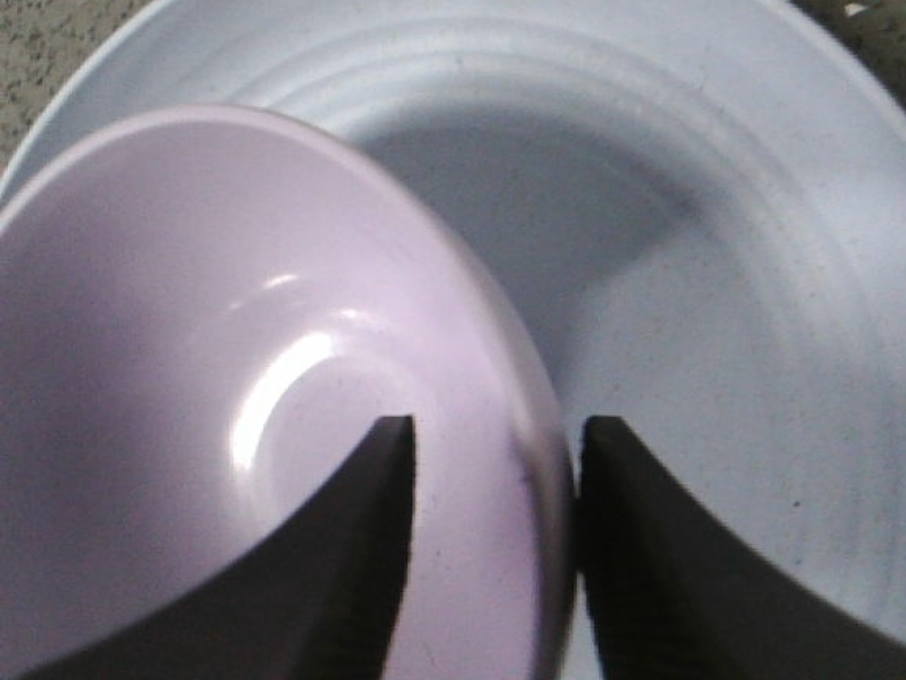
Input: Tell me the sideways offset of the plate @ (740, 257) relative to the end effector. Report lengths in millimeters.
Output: 49 mm to the right
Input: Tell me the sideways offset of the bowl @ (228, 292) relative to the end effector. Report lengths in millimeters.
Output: 59 mm to the left
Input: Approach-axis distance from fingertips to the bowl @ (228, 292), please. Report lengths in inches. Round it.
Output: 2 in
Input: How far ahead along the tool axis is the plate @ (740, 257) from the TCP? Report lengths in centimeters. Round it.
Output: 5 cm
